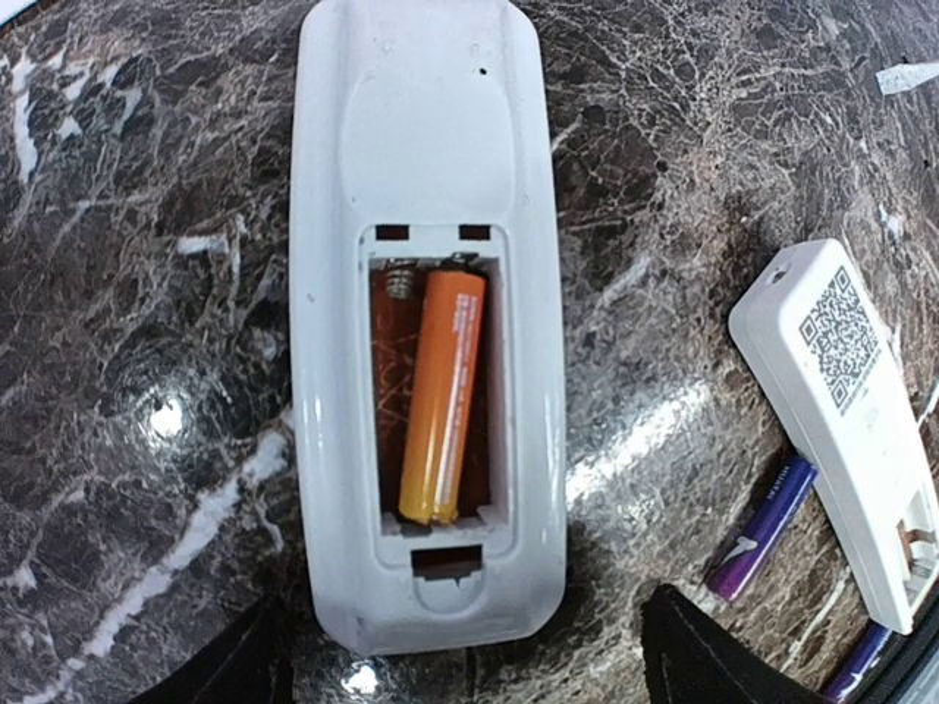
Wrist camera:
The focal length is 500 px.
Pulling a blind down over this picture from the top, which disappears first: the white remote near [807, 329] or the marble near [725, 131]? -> the marble
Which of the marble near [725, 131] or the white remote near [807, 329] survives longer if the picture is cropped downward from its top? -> the white remote
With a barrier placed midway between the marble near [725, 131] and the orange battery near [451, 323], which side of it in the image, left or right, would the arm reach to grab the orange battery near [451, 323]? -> left
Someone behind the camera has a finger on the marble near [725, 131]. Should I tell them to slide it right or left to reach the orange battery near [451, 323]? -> left
